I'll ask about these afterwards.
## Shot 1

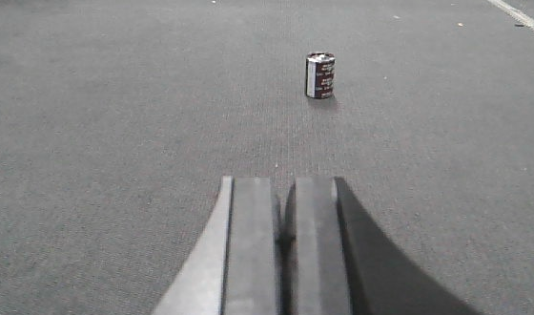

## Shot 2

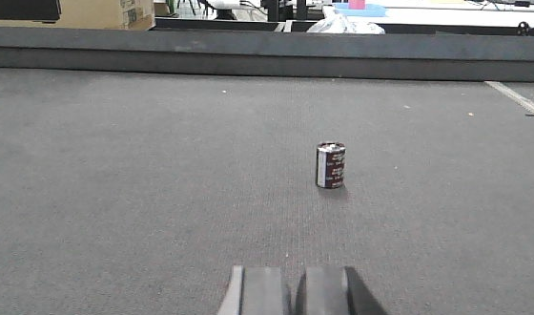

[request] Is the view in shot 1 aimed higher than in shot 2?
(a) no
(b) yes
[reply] (a) no
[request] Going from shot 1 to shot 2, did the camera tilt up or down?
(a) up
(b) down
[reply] (a) up
